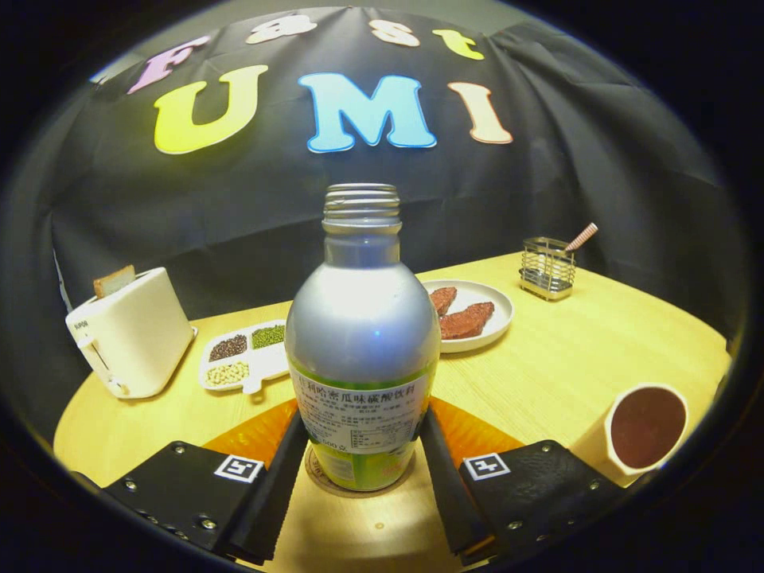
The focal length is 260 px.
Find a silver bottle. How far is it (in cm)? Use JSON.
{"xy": [362, 321], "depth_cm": 8.3}
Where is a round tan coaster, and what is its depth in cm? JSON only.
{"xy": [316, 474], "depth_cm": 15.1}
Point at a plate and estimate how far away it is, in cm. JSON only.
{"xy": [472, 291], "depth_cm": 42.6}
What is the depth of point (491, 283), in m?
0.488
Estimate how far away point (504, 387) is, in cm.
23.1
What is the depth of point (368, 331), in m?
0.082
